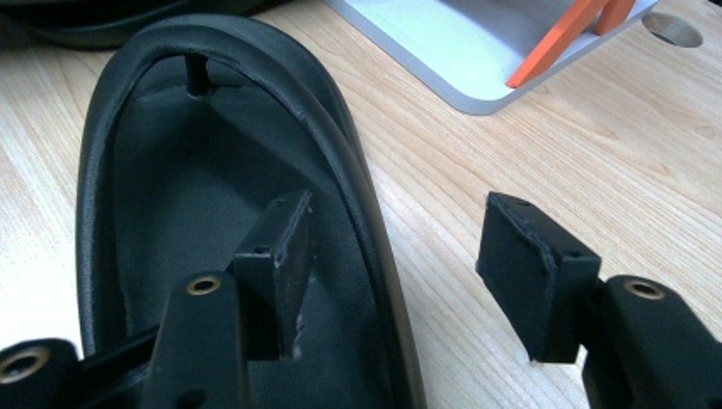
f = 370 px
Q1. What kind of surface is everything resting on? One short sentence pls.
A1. Everything is resting on a light wood-grain tabletop.

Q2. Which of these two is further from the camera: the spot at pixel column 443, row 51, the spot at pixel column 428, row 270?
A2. The spot at pixel column 443, row 51.

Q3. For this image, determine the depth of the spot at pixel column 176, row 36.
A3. 11.9 cm.

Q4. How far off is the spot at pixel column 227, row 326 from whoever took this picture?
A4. 5.8 cm.

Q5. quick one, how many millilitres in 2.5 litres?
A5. 2500 millilitres

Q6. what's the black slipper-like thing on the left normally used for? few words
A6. Wearing on the foot

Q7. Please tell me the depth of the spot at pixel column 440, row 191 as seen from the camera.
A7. 18.9 cm.

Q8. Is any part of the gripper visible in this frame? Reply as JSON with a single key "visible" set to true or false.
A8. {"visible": true}

